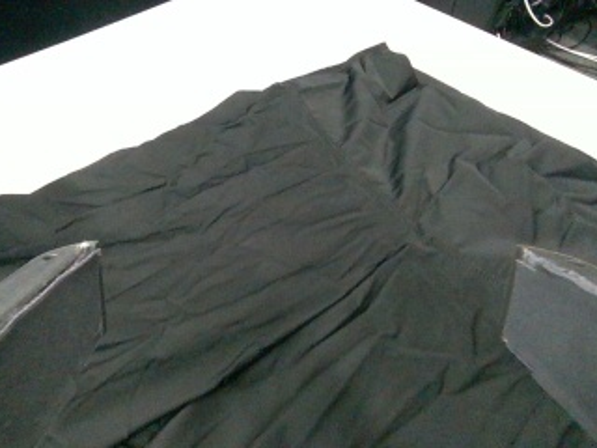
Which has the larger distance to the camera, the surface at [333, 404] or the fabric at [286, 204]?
fabric at [286, 204]
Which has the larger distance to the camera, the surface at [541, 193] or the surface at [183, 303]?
surface at [541, 193]
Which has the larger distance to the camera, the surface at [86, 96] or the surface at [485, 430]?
surface at [86, 96]
